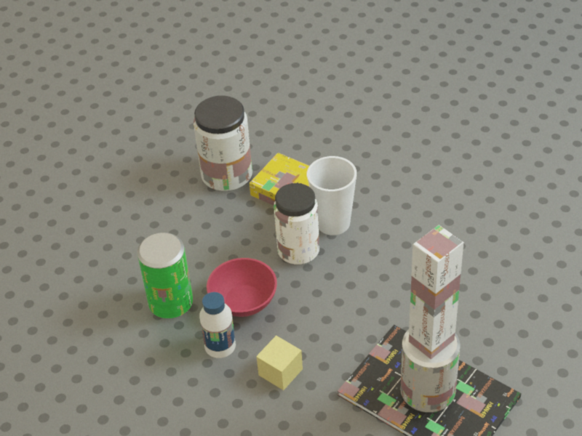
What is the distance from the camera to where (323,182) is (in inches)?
69.42

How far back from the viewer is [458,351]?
4.822 ft

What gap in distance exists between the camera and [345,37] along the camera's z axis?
6.912ft

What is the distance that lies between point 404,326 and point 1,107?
84.4 centimetres

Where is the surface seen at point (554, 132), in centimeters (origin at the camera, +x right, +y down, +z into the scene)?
(43.8, -14.2, 190.8)

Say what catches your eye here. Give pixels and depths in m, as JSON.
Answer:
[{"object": "can", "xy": [429, 376], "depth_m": 1.470}, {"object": "box", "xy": [434, 291], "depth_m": 1.360}]

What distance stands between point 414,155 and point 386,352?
0.411 meters

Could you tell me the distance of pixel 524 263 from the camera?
1717 mm

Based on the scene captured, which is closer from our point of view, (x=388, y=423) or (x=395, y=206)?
(x=388, y=423)

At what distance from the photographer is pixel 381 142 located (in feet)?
6.272

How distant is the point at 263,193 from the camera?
1816 millimetres

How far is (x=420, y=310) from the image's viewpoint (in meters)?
1.410

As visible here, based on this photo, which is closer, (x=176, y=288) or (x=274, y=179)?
(x=176, y=288)

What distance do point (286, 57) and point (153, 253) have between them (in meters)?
0.610

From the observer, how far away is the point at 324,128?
6.366 feet

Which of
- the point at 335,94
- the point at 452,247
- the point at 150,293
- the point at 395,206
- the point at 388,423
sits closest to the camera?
the point at 452,247

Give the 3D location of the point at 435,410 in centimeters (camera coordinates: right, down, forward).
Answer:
(19.2, 25.7, 152.8)

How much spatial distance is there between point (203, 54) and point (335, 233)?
0.510 m
